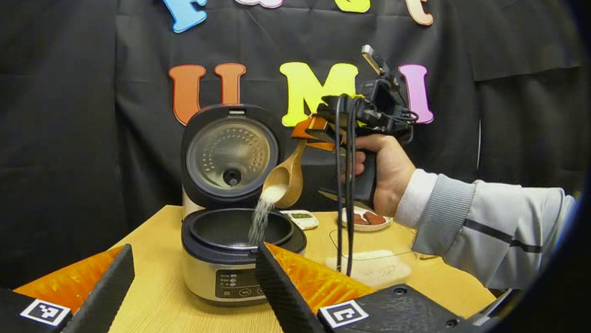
camera distance the surface at (240, 93) minus the surface at (324, 248): 303 millimetres
the surface at (162, 294) observed depth: 384 millimetres
the surface at (87, 275) depth value: 86 millimetres
Euclidean distance the surface at (35, 296) to the surface at (240, 93): 1024 millimetres
the surface at (35, 296) vs the surface at (141, 191) farther: the surface at (141, 191)
